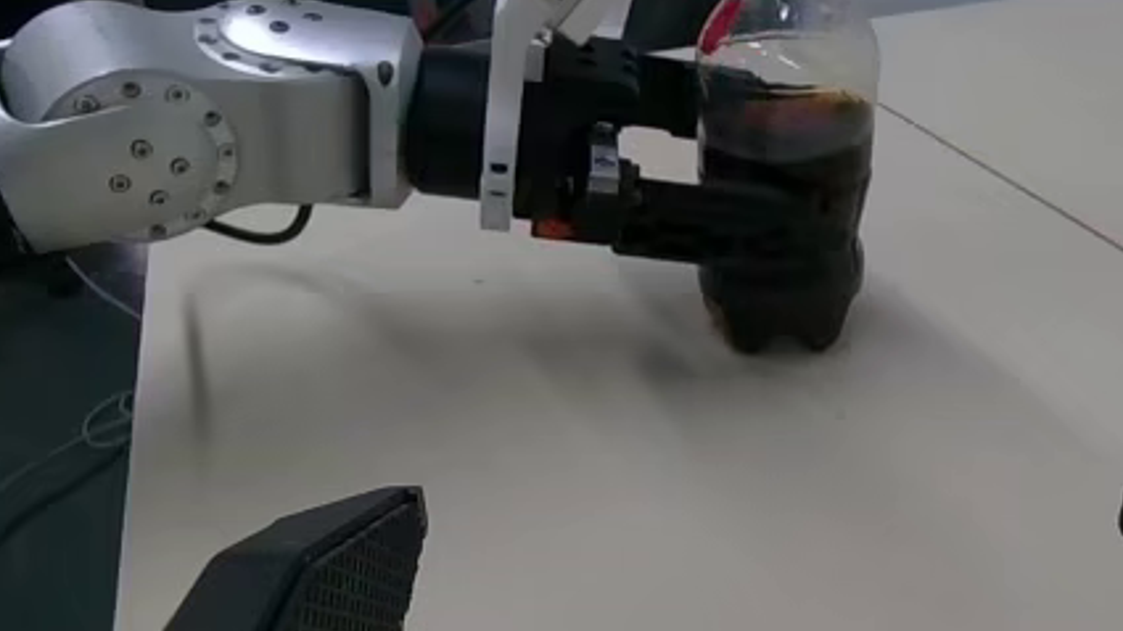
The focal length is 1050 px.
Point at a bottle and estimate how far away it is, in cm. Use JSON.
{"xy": [791, 62], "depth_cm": 31.7}
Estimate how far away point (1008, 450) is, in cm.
32.2
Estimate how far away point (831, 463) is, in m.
0.321
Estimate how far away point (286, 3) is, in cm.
32.1
